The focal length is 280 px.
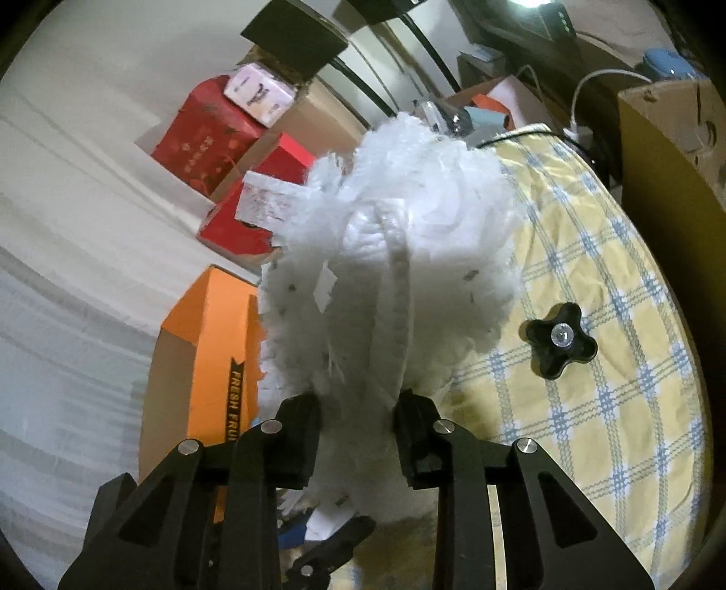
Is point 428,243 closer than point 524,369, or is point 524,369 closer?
point 428,243

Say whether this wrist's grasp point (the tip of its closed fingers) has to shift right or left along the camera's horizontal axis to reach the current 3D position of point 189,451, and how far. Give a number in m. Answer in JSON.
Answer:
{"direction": "left", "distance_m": 0.047}

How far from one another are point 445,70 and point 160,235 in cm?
87.4

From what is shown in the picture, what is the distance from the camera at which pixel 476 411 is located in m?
0.144

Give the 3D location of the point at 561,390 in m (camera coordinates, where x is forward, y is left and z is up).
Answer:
(0.116, -0.111, -0.049)

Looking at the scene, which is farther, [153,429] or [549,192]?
[153,429]

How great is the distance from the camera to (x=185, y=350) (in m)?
0.418

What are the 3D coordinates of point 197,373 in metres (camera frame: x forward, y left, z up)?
(0.203, 0.134, -0.061)

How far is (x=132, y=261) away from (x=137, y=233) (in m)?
0.062

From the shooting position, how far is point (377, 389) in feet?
0.297

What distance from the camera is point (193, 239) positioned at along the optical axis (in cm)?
52.1

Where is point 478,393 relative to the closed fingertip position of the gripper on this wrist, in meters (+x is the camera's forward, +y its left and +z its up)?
(0.019, -0.072, -0.018)

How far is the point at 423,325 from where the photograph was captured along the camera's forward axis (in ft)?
0.310

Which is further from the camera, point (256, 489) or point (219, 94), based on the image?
point (219, 94)

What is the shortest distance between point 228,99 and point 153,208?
0.979ft

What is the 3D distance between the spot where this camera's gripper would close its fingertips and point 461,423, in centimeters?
7.4

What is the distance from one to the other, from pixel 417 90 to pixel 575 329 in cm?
97.5

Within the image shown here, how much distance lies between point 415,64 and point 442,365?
0.989m

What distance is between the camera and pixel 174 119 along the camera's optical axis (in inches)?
17.07

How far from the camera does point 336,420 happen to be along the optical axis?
0.318 feet

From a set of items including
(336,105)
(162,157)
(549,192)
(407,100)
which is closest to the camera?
(549,192)

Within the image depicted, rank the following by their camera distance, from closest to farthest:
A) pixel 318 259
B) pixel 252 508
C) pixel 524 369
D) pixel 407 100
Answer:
1. pixel 252 508
2. pixel 318 259
3. pixel 524 369
4. pixel 407 100

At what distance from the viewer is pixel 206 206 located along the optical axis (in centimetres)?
63.1

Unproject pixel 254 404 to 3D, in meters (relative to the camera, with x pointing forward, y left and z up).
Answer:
(0.247, 0.099, -0.101)

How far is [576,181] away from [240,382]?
0.334 m

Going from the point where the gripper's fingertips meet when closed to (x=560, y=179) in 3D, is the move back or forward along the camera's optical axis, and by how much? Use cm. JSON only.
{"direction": "forward", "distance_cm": 2.4}

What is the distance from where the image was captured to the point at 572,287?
0.130 meters
